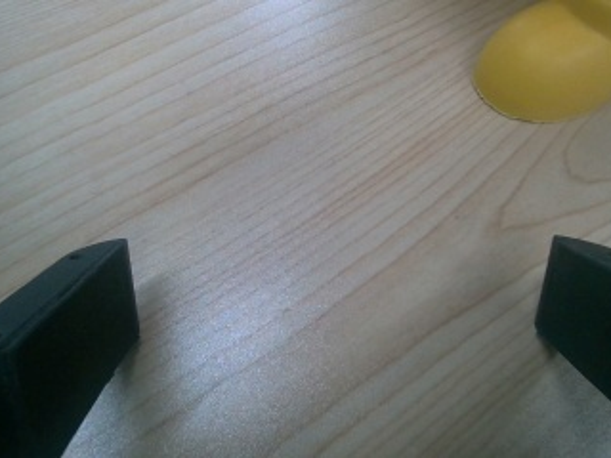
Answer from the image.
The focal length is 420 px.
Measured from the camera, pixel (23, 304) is 0.06m away.
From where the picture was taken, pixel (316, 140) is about 0.12m away.
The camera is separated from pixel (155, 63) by 0.13m.
